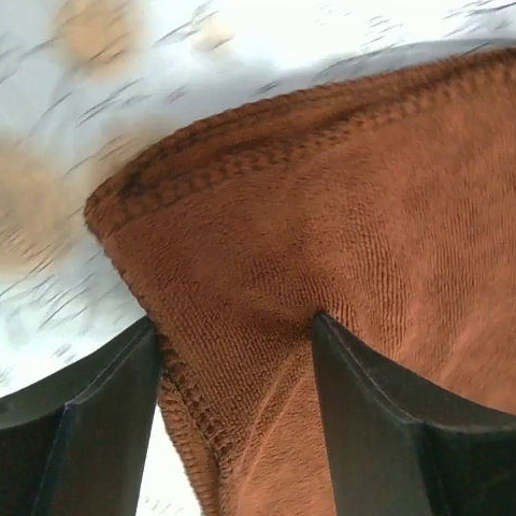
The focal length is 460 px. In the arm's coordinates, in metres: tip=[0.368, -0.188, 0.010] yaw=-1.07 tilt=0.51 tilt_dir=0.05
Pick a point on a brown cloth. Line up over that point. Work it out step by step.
Brown cloth: pixel (366, 199)
Going straight down, the gripper lands at: (238, 323)
Offset right in the picture: about 0.039 m
Offset up in the picture: about 0.039 m
Picture right, in the arm's axes = (cos(yaw), sin(yaw)) = (cos(-1.07), sin(-1.07)) = (0.480, -0.877)
Picture up, in the arm's axes = (-sin(yaw), cos(yaw)) = (0.877, 0.480)
Move = offset right * picture right + offset up * picture up = 0.039 * (0.480, -0.877) + 0.039 * (0.877, 0.480) = (0.053, -0.015) m
Target = tip + move = (0.368, -0.188) + (0.053, -0.015) = (0.421, -0.203) m
Length of the move = sqrt(0.053^2 + (-0.015)^2) = 0.055 m
Lined up already (within 0.02 m)? 0.055 >= 0.02, so no
